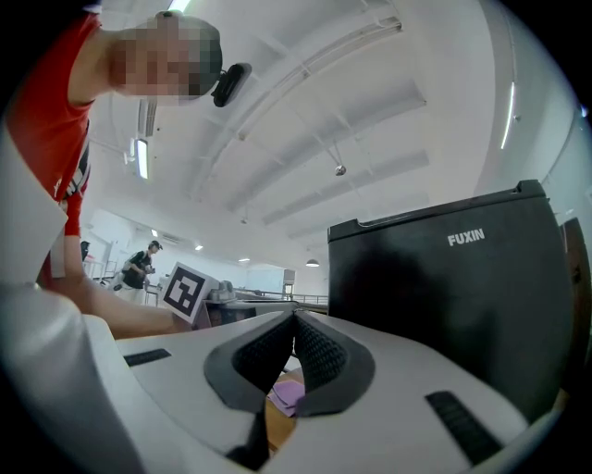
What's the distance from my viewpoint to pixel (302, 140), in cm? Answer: 236 cm
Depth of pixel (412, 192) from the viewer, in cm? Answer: 316 cm
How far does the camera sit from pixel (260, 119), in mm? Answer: 1804 mm
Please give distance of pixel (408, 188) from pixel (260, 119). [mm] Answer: 3874 mm
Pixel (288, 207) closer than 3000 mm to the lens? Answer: nope
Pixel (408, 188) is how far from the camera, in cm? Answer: 308 cm
